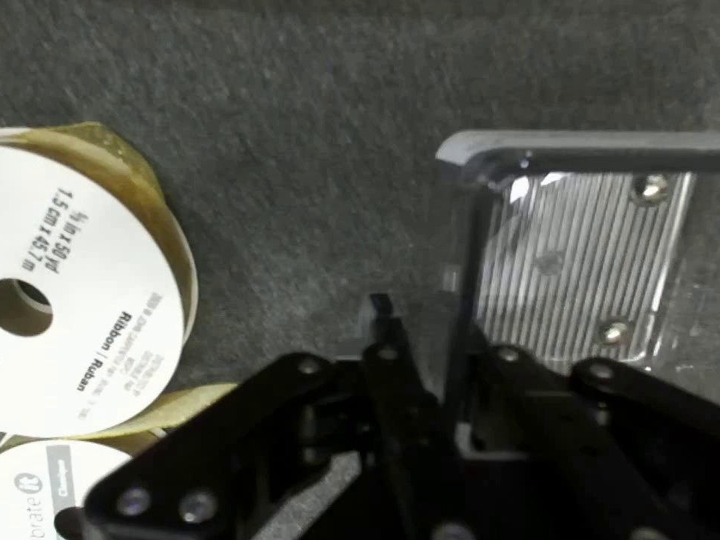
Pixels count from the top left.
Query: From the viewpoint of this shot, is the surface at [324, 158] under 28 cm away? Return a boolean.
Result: True
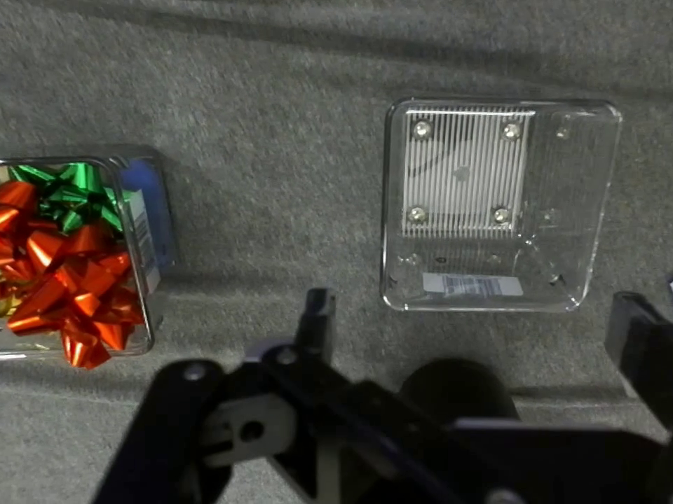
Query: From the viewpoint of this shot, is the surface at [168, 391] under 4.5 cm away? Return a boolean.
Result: False
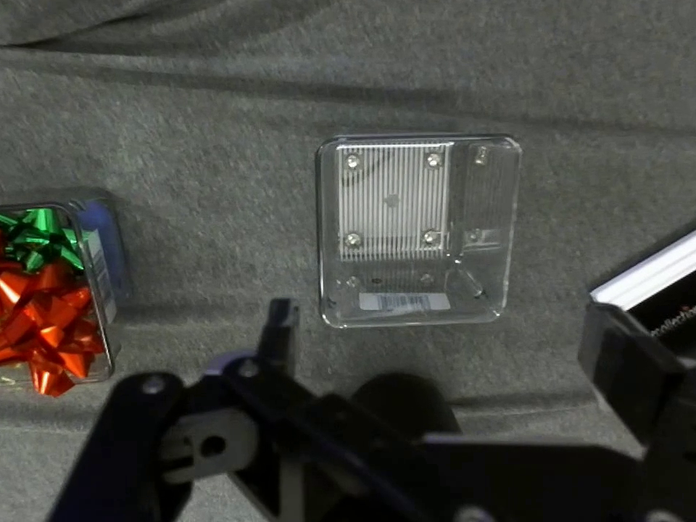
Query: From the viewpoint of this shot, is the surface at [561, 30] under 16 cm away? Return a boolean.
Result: False
